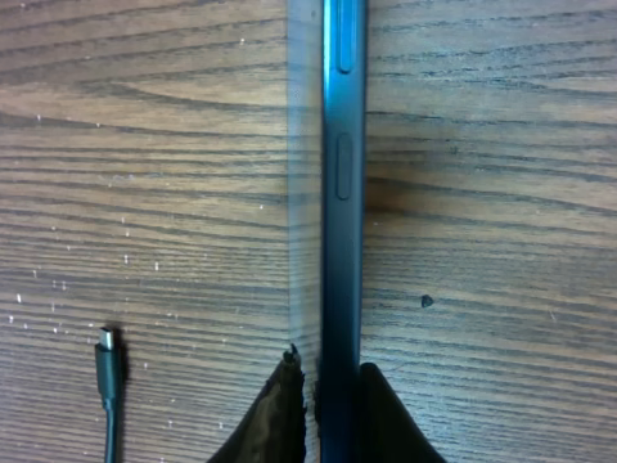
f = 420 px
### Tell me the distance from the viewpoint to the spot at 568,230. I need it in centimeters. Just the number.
13.0

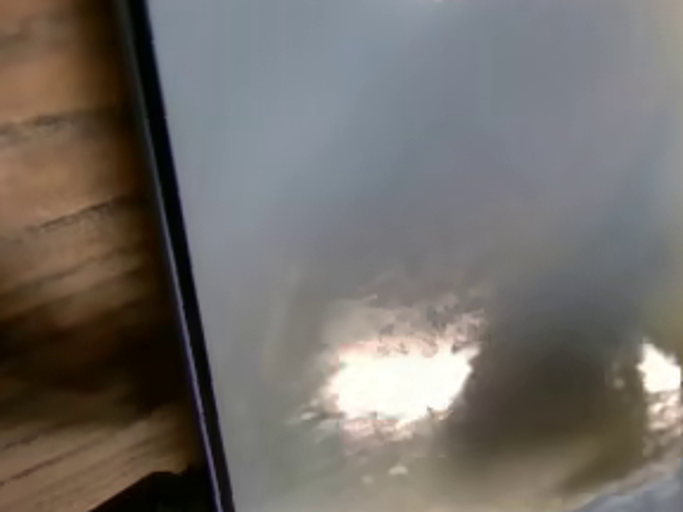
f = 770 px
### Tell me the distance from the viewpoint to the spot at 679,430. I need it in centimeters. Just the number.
10.2

